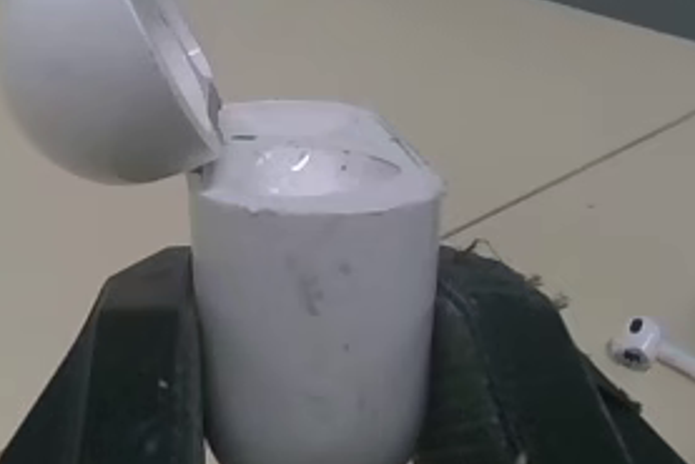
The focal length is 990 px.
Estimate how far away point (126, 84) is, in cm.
7.4
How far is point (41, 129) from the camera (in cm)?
7.8
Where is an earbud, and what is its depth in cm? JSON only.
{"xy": [638, 347], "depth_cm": 31.6}
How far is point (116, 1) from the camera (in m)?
0.073
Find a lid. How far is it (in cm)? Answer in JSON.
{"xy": [109, 89], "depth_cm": 7.4}
